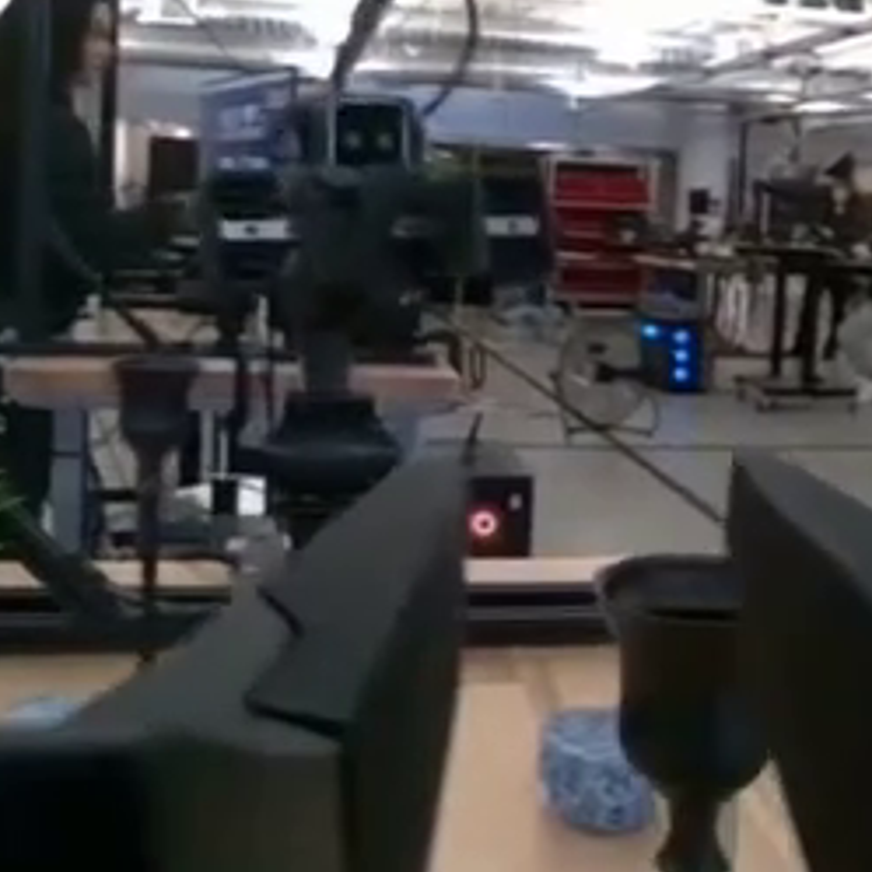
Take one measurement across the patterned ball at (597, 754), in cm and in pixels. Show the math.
Actual size ≈ 5.3 cm
Edge pixels: (597, 712), (597, 831)
Size in the image = 831 − 712 = 119 px
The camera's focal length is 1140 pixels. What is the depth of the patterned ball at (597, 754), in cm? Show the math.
Depth = focal length × actual size / size in the image = 1140 × 5.3 / 119 = 50.8 cm
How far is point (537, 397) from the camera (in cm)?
601.8
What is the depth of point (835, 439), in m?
5.43
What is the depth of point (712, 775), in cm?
16.6
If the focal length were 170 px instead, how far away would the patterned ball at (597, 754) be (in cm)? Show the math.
Depth = focal length × actual size / size in the image = 170 × 5.3 / 119 = 7.6 cm
